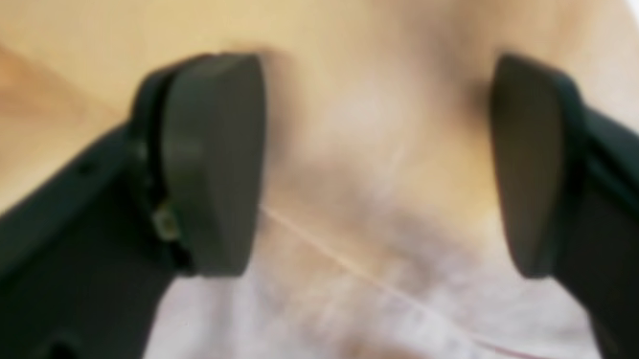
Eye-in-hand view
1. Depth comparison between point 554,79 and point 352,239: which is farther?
point 352,239
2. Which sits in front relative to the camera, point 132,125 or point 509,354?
point 132,125
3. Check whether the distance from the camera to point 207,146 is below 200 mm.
Yes
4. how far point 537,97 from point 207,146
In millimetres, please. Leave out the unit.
54
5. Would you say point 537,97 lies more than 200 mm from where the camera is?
No
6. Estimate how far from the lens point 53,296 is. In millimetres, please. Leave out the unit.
69
